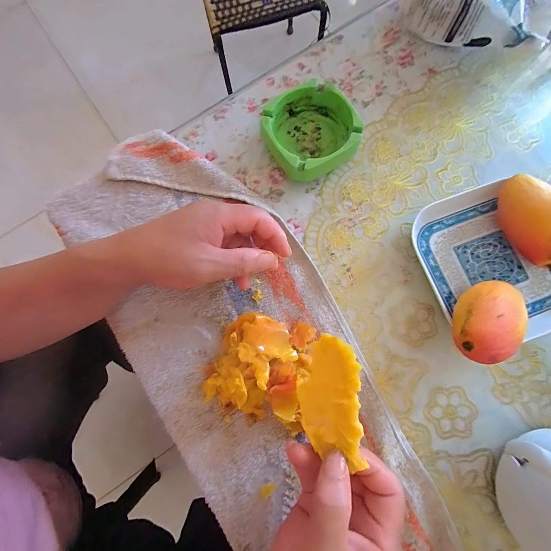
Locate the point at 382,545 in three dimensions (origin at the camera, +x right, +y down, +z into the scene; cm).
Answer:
(6.5, 16.3, 16.7)

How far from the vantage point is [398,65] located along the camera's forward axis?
1.105 feet

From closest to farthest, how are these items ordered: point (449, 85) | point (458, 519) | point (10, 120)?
point (458, 519) < point (449, 85) < point (10, 120)

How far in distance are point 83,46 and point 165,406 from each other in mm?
1615

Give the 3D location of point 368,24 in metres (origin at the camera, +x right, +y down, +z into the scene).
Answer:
(0.118, -0.317, 0.349)

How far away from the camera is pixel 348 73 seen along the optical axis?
0.338 m

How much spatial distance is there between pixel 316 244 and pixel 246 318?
109mm

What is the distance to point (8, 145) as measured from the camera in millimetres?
1092

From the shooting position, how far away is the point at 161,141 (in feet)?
1.025

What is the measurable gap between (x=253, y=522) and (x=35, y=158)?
5.030 ft

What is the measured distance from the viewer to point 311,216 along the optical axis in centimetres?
30.5

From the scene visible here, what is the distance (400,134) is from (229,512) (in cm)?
42.3

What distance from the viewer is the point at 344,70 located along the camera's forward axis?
1.110ft

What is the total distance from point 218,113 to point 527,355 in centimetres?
42.2

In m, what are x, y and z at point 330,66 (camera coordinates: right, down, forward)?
(0.067, -0.256, 0.340)

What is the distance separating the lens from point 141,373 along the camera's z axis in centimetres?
26.9

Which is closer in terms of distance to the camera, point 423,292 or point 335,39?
point 423,292

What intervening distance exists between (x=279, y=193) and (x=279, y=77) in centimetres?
15.7

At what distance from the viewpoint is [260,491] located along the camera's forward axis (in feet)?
0.807

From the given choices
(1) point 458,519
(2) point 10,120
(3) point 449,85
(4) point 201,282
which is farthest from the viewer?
(2) point 10,120

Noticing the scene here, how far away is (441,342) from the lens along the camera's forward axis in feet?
0.901

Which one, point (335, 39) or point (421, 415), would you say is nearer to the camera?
point (421, 415)
